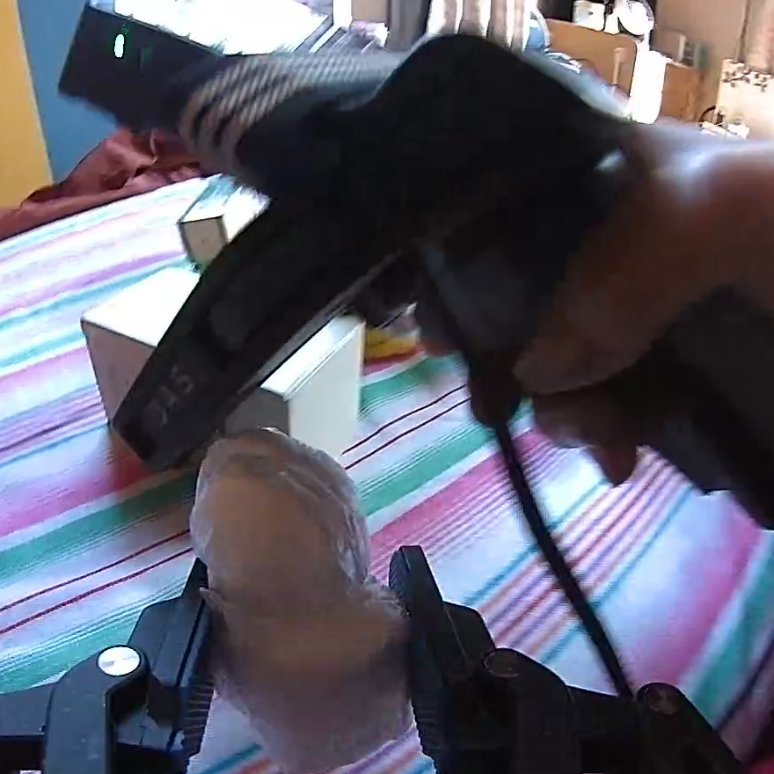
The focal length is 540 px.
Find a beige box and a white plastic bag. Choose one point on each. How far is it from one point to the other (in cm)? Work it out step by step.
Beige box: pixel (310, 398), depth ≈ 16.4 cm
White plastic bag: pixel (310, 645), depth ≈ 8.9 cm
Offset in the image plane ≈ 4.5 cm
Depth offset = 16.4 − 8.9 = 7.5 cm
Distance = √(offset in the image plane² + depth offset²) = √(4.5² + 7.5²) = 8.7 cm
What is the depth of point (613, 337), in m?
0.08
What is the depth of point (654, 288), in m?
0.07
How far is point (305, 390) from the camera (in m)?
0.16
